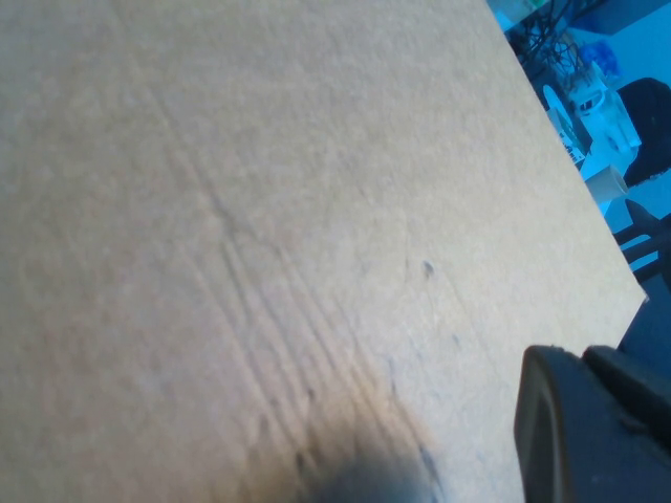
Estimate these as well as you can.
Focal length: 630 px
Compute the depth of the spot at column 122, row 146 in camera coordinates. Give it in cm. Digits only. 12.2
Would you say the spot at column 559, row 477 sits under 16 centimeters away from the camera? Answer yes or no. Yes
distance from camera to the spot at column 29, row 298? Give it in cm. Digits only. 9.9
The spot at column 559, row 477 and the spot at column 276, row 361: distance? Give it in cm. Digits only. 6.7
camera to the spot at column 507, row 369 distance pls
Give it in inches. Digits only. 7.8
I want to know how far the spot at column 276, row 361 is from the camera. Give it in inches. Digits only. 5.1
